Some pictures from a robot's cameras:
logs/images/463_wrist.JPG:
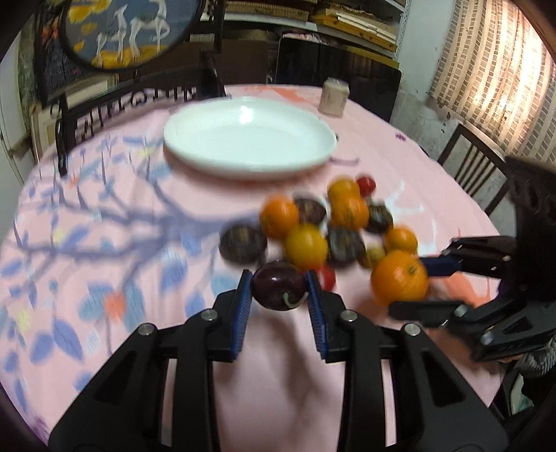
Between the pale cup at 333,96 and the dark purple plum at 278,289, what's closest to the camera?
dark purple plum
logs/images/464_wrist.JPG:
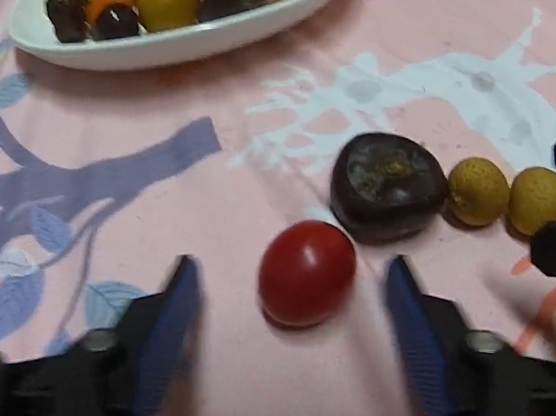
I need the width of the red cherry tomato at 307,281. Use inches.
1.1
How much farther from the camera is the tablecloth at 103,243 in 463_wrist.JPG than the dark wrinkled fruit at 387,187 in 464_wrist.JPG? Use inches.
1.1
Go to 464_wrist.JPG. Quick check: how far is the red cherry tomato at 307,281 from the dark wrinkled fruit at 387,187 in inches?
1.8
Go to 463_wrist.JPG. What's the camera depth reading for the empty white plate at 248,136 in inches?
12.6
